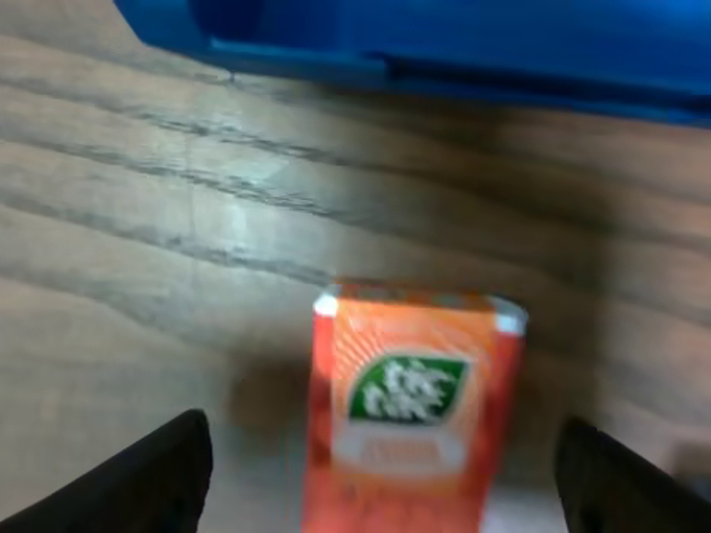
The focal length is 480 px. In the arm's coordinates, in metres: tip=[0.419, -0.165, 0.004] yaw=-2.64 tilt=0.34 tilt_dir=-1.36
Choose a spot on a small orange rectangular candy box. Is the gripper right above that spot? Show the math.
Small orange rectangular candy box: pixel (414, 407)
Going straight down, the gripper lands at: (374, 445)
Offset right in the image ≈ 0.007 m
Offset up in the image ≈ 0.009 m
Image right, in the arm's axes = (cos(yaw), sin(yaw)) = (cos(-2.64), sin(-2.64)) = (-0.877, -0.481)
Image up, in the arm's axes = (-sin(yaw), cos(yaw)) = (0.481, -0.877)
Move = offset right × image right + offset up × image up = 0.007 × (-0.877, -0.481) + 0.009 × (0.481, -0.877) = (-0.002, -0.011) m
New position = tip + move = (0.419, -0.165) + (-0.002, -0.011) = (0.417, -0.176) m
Distance to move = √((-0.002)² + (-0.011)²) = 0.011 m
Lined up (within 0.02 m)? 0.011 < 0.02, so yes
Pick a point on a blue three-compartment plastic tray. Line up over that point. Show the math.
Blue three-compartment plastic tray: pixel (504, 43)
Going straight down, the gripper lands at: (374, 445)
Offset right in the image ≈ 0.025 m
Offset up in the image ≈ 0.079 m
Image right, in the arm's axes = (cos(yaw), sin(yaw)) = (cos(-2.64), sin(-2.64)) = (-0.877, -0.481)
Image up, in the arm's axes = (-sin(yaw), cos(yaw)) = (0.481, -0.877)
Move = offset right × image right + offset up × image up = 0.025 × (-0.877, -0.481) + 0.079 × (0.481, -0.877) = (0.016, -0.081) m
New position = tip + move = (0.419, -0.165) + (0.016, -0.081) = (0.435, -0.246) m
Distance to move = √(0.016² + (-0.081)²) = 0.083 m
Already lined up (within 0.02 m)? 0.083 ≥ 0.02, so no
